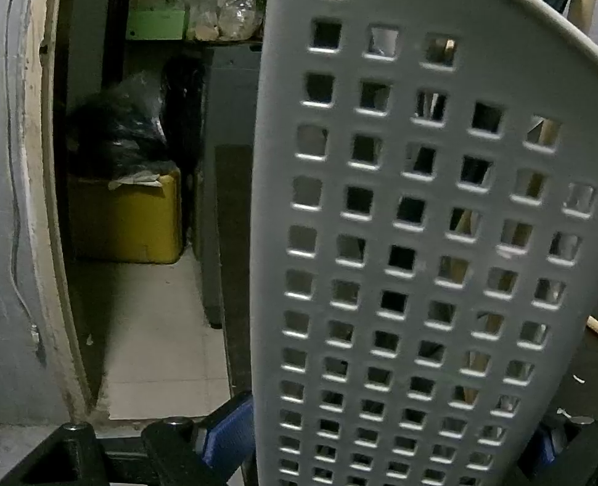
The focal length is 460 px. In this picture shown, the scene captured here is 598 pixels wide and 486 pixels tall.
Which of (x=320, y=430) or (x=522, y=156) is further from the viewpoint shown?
(x=320, y=430)

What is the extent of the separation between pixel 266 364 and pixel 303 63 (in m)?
0.062

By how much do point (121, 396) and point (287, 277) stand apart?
49.69 inches

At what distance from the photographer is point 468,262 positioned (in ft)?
0.261

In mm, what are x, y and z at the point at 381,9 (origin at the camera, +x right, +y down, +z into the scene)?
(12, -39, 68)

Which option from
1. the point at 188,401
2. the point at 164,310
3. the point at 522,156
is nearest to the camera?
the point at 522,156

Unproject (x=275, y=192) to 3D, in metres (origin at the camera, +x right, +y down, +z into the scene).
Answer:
(-0.004, -0.009, 0.084)

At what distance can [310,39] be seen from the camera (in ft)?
0.238

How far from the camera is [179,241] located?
1841 millimetres

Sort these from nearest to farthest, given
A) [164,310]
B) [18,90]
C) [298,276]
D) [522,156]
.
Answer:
[522,156]
[298,276]
[18,90]
[164,310]

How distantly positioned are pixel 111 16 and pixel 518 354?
7.012 ft

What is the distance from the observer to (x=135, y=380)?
123.9 cm

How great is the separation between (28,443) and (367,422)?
1.248 meters

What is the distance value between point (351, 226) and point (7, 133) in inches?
36.06

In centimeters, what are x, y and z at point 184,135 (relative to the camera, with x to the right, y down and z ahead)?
(-46.8, -43.1, 179.1)

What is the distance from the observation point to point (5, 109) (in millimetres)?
733

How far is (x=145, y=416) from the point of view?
1.118 m

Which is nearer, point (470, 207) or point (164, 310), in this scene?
point (470, 207)

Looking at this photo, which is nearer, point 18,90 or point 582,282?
point 582,282

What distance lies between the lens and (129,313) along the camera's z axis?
152.7 centimetres

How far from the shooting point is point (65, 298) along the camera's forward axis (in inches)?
38.19

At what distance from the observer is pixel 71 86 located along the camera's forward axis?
175.4cm

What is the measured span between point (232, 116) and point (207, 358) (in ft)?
2.302
